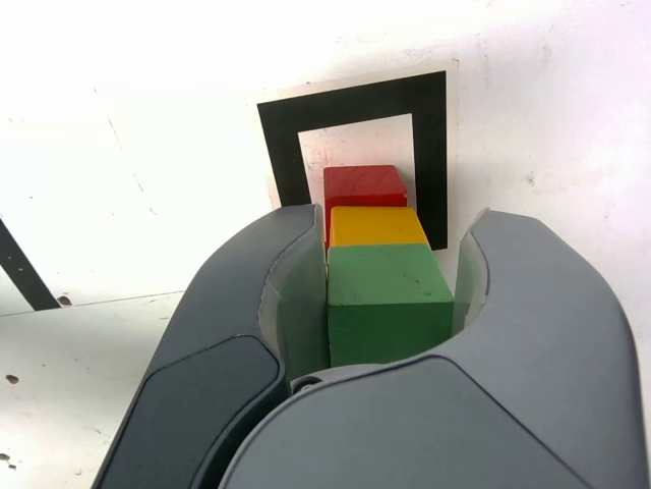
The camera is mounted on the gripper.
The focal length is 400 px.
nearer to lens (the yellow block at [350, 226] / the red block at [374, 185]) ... the yellow block
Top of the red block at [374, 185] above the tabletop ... 3.8 cm
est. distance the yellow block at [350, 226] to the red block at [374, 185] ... 4.0 cm
